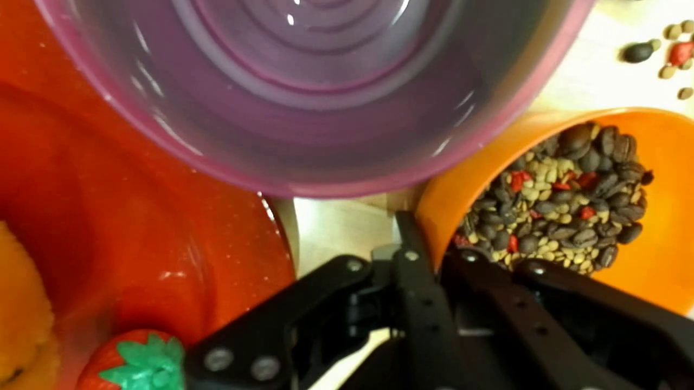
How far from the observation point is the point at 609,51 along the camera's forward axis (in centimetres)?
16.0

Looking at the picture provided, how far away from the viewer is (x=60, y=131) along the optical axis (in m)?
0.148

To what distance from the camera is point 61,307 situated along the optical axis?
0.615 ft

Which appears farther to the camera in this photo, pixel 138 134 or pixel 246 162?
pixel 138 134

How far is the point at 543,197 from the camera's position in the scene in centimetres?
18.2

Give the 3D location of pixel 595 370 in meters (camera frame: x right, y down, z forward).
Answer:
(0.046, 0.032, 0.073)

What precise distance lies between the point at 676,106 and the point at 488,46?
0.402ft

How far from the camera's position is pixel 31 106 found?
0.463 feet

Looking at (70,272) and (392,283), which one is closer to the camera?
(392,283)

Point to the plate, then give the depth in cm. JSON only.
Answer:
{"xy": [141, 216], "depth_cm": 16.9}

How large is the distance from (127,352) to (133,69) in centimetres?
12.7

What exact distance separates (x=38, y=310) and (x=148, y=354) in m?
0.050

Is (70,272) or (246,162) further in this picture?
(70,272)

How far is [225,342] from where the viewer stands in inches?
3.43

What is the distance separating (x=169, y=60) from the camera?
0.373 feet

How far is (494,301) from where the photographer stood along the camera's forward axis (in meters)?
0.097

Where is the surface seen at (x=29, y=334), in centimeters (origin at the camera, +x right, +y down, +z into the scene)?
(-10.5, 4.6, 13.2)

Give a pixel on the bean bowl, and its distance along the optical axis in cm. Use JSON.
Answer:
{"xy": [664, 179], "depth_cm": 17.7}

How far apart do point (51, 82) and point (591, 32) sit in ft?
0.643
